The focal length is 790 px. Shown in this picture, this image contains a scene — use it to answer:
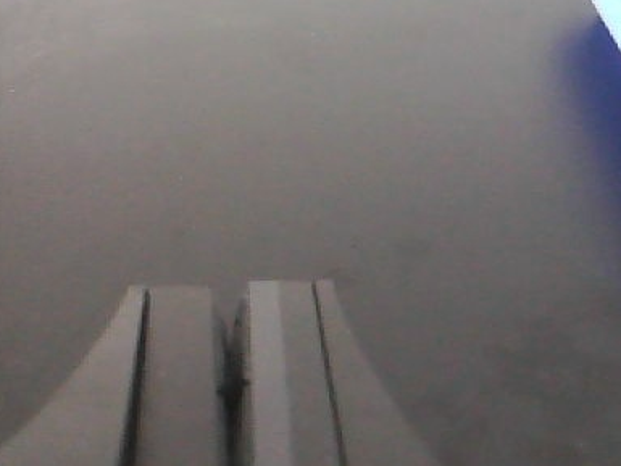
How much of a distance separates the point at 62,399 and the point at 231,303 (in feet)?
0.677

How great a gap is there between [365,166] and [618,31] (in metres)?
0.138

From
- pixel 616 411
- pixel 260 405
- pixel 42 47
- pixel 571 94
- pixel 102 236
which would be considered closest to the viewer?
pixel 260 405

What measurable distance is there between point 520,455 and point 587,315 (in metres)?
0.065

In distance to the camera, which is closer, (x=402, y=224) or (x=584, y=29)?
(x=402, y=224)

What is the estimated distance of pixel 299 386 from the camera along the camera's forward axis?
0.094m

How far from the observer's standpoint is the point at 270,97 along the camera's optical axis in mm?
396

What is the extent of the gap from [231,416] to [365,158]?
276 mm

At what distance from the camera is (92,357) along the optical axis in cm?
9.8

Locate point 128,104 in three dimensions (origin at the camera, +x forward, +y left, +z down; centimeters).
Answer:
(39.2, 9.2, -6.4)

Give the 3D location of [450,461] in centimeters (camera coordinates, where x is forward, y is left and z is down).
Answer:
(25.1, -4.0, 6.6)

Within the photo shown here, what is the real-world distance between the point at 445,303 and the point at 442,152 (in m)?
0.091

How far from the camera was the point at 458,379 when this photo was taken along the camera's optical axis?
0.894ft

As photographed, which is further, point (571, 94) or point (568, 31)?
point (568, 31)

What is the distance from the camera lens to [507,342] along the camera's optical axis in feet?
0.932

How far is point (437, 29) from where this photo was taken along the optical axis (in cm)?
44.7

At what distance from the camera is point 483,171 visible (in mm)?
353

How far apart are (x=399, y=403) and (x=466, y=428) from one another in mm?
21

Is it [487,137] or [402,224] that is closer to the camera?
[402,224]

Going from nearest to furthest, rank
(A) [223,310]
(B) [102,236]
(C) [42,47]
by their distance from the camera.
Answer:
(A) [223,310] < (B) [102,236] < (C) [42,47]

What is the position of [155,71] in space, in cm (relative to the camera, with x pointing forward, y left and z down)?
(41.4, 8.2, -8.6)

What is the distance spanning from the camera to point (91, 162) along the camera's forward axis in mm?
356

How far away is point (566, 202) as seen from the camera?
0.338 metres
